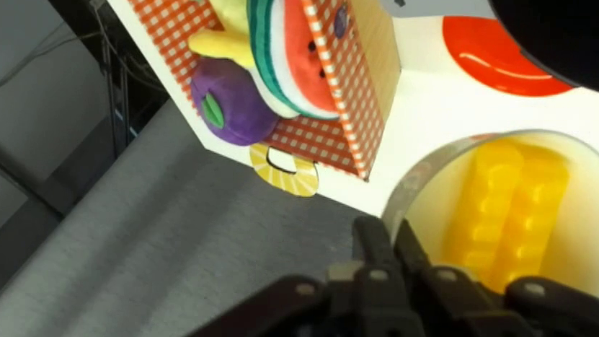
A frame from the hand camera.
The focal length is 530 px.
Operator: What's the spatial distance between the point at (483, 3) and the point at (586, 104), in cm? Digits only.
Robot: 15
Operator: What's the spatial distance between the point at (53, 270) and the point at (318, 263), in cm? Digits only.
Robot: 77
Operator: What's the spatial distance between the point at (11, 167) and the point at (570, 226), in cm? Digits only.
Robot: 272
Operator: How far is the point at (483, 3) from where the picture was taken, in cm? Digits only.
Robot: 26
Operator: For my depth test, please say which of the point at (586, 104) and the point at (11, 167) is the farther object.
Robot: point at (11, 167)
